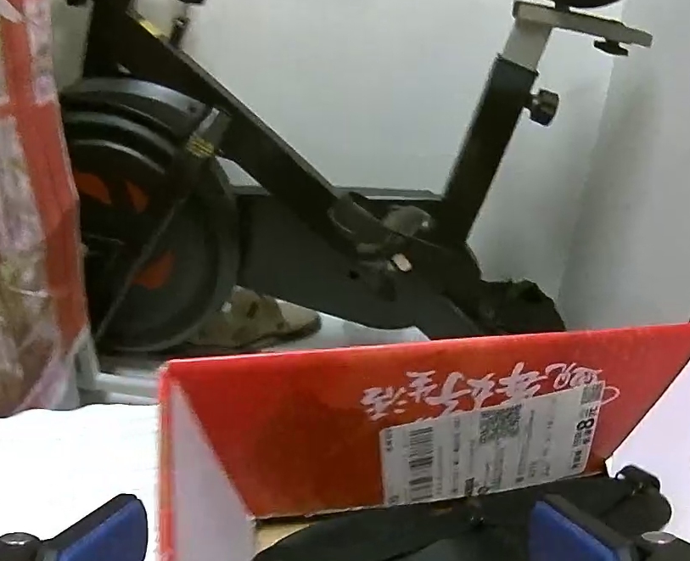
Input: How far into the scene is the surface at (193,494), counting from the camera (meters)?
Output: About 0.24 m
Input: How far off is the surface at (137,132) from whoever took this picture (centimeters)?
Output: About 91 cm
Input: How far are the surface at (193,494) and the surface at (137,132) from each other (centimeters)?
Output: About 78 cm
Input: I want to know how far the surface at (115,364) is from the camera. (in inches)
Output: About 45 in
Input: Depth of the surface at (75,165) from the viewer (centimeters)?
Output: About 93 cm
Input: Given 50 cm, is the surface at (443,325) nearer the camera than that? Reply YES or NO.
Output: NO
